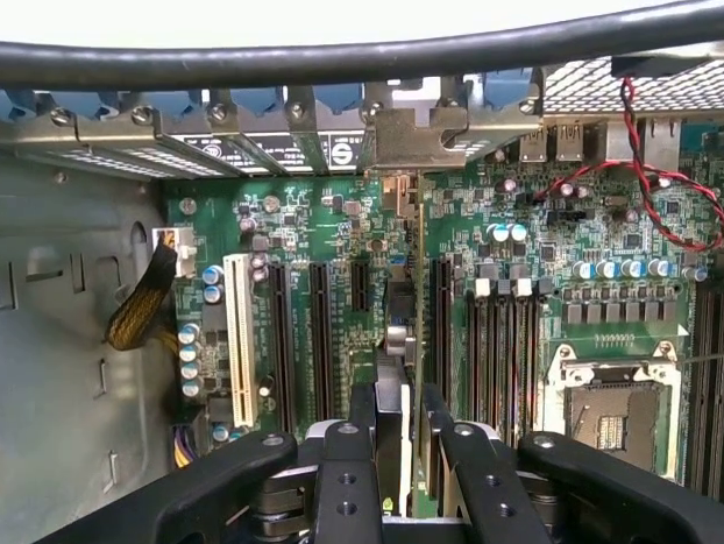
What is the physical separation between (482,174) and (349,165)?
2.78 inches

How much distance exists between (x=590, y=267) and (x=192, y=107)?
200mm

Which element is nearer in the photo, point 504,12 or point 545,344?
point 504,12

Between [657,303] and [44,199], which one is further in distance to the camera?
[657,303]

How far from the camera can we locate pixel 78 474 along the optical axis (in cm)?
16.1

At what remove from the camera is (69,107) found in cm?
10.7

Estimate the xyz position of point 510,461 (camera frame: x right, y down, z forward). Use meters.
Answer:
(0.034, 0.043, 0.104)

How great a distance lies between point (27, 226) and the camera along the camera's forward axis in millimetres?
138

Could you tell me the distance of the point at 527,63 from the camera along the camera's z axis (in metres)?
0.083

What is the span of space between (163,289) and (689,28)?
0.551 feet

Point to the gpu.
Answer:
[402,325]

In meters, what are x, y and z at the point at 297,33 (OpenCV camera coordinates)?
(-0.011, -0.040, 0.077)

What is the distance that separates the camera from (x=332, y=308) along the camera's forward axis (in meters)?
0.236

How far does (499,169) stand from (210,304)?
16.1 cm

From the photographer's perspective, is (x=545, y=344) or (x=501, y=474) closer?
(x=501, y=474)

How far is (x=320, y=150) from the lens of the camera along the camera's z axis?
160 millimetres

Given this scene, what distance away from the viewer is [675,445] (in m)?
0.252

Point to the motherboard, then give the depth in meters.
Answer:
[339, 226], 0.233 meters

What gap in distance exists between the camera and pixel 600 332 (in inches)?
9.55
